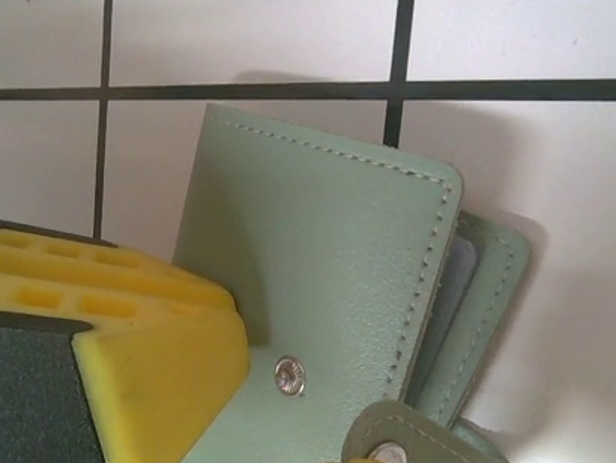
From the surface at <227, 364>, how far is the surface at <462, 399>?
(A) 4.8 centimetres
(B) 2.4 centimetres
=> (A) 4.8 centimetres
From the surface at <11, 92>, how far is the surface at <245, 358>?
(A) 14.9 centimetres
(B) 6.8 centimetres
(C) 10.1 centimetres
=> (A) 14.9 centimetres
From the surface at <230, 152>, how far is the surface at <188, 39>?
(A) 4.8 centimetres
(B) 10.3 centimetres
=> (A) 4.8 centimetres
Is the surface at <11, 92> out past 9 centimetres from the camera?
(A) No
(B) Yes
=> (B) Yes
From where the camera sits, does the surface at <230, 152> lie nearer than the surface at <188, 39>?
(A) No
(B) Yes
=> (B) Yes
